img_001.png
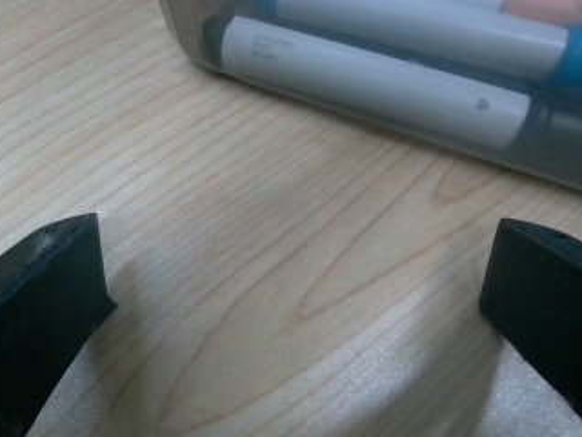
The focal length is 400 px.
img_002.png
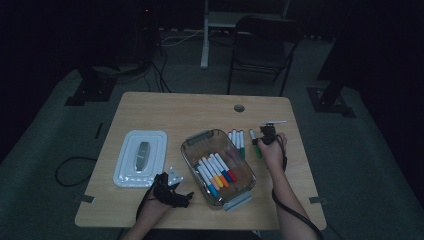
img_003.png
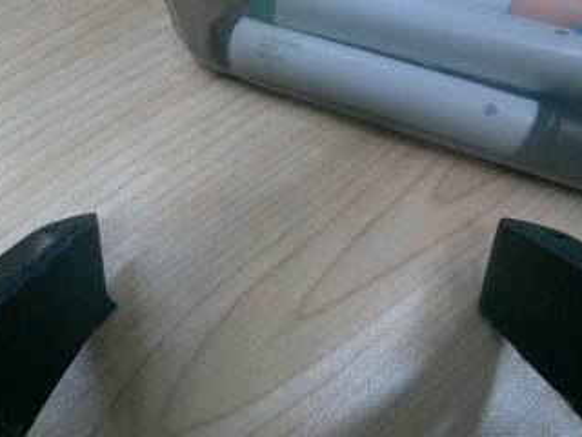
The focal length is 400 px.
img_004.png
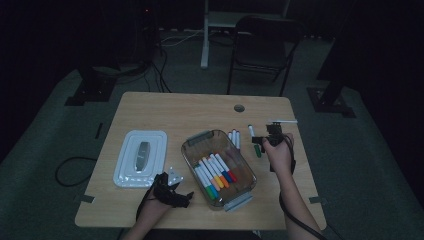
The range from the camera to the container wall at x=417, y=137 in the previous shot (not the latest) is 12.2 centimetres.
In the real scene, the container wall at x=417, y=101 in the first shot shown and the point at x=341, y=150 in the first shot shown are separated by 2.4 centimetres, point to point.
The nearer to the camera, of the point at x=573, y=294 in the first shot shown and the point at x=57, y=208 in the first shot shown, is the point at x=573, y=294 in the first shot shown.
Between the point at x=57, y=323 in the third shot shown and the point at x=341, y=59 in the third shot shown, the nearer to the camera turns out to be the point at x=57, y=323 in the third shot shown.
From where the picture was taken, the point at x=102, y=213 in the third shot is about 10.3 centimetres away.
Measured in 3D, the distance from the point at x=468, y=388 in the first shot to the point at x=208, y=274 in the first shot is 6.6 centimetres.
